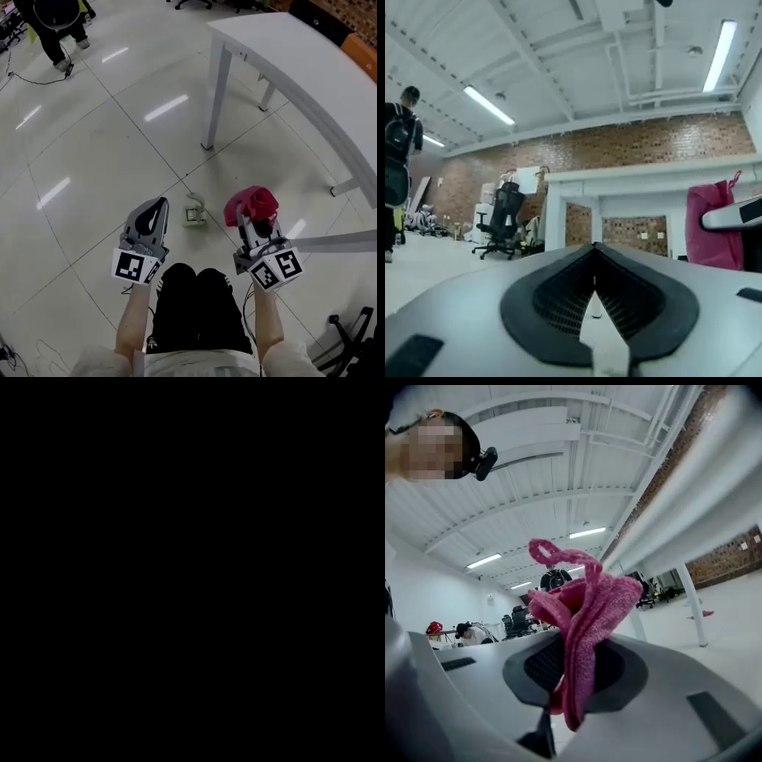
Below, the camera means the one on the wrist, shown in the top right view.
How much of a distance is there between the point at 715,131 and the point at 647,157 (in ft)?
4.450

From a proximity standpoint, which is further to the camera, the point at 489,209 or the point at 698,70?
the point at 489,209

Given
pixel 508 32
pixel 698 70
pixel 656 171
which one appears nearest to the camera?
pixel 656 171

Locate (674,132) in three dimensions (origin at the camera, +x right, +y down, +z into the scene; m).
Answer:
(1.779, -0.952, 2.432)

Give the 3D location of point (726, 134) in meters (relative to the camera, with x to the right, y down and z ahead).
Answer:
(2.647, -0.853, 2.027)

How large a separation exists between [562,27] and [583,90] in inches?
48.91

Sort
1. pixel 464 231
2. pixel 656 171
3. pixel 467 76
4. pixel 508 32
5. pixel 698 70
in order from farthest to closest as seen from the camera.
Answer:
pixel 464 231 > pixel 467 76 > pixel 698 70 > pixel 508 32 > pixel 656 171

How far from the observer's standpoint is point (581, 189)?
0.531 meters

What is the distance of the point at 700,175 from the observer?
38.6 centimetres

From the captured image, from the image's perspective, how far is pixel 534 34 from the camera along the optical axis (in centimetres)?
162.2

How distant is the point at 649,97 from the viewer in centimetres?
233.0

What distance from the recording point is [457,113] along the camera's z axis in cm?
340.2

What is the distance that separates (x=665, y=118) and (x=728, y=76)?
57.62 inches

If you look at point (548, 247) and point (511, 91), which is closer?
point (548, 247)

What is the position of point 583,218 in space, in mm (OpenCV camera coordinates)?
(161, 516, 2784)

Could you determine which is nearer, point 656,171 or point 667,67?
point 656,171

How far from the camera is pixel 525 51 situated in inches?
68.68

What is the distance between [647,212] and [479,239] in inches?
139.36

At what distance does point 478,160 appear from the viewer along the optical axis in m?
4.304

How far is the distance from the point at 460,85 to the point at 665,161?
408.5 cm

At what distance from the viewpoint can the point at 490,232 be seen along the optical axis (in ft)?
7.403

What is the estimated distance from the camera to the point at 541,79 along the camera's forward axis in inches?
87.74

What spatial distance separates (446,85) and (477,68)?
2.414 ft
